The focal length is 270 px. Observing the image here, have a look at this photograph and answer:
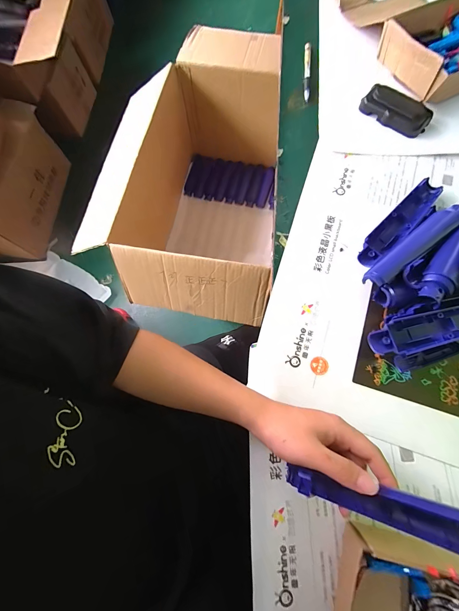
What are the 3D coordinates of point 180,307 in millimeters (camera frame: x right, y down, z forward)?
(-119, 4, 648)

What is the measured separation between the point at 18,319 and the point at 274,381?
0.275m

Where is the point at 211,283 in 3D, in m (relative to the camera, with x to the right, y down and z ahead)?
(-0.038, -0.047, 0.572)

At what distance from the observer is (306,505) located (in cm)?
30.0

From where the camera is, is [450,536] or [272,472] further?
[272,472]

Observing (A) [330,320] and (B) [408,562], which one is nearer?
(B) [408,562]

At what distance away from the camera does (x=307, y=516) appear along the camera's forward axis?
0.297m

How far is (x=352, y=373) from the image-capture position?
33.5cm

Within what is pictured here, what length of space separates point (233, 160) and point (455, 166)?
0.754 m

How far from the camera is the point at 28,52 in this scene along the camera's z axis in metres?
1.077

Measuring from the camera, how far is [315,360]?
1.117 ft

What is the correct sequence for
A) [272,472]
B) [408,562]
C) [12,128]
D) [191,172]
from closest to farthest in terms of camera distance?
[408,562] < [272,472] < [191,172] < [12,128]

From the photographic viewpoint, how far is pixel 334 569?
281 mm

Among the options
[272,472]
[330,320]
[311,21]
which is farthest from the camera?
[311,21]

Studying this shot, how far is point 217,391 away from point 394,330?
222mm

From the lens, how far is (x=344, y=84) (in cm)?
65.9

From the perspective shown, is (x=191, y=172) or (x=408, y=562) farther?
(x=191, y=172)

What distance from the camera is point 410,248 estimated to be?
340 millimetres

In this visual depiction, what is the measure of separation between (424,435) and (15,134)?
165.0 cm

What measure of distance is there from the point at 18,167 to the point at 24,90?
0.361 meters

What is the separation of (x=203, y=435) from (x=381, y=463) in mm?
213

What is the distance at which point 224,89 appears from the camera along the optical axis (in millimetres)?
754

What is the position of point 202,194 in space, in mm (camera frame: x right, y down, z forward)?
(-94, -392, 935)
